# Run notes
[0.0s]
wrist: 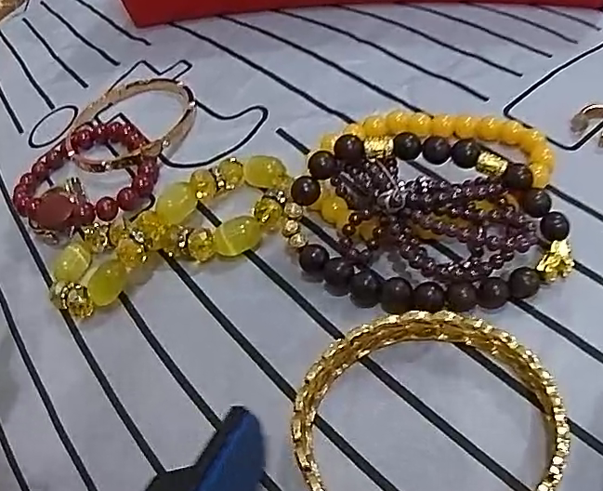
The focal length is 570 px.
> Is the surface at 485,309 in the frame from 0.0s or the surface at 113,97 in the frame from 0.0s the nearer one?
The surface at 485,309 in the frame from 0.0s is in front.
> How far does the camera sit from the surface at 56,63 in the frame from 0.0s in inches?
Roughly 11.3 inches from the viewpoint.
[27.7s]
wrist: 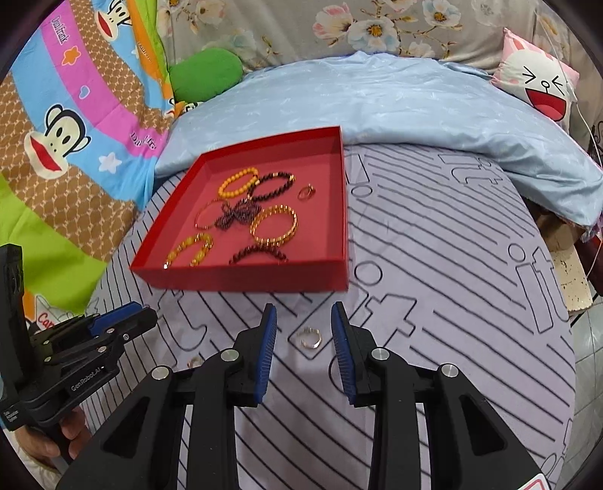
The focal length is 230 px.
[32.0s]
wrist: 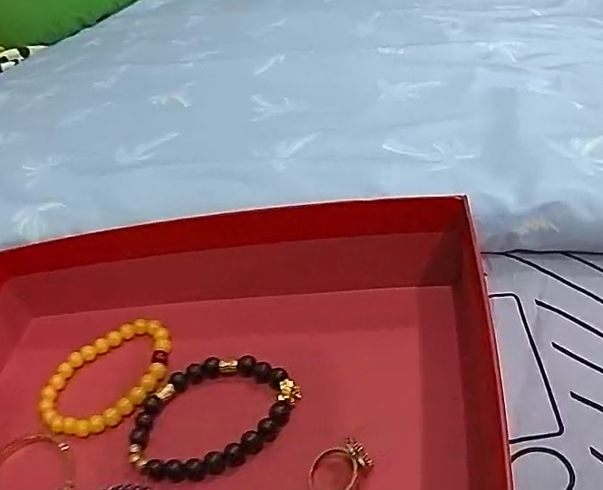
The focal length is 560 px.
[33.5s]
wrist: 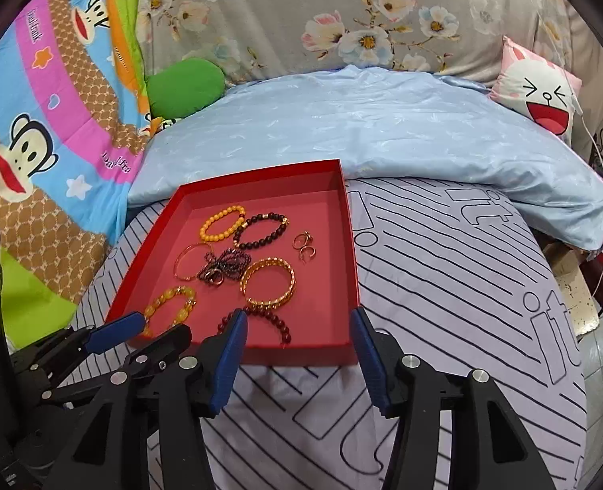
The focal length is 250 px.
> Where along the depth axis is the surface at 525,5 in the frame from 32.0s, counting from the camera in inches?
That's 20.7 inches.
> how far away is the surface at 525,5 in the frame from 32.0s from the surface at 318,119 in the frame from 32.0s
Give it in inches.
About 13.5 inches, straight-line.
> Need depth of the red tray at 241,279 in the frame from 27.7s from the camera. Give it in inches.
Approximately 7.8 inches.
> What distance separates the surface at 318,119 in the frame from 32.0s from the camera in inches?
It's roughly 13.4 inches from the lens.
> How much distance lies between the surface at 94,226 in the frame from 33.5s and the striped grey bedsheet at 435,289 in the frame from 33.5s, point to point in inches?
About 22.2 inches, straight-line.
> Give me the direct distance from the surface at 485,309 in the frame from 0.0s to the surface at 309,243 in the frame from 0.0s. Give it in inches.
Approximately 1.9 inches.
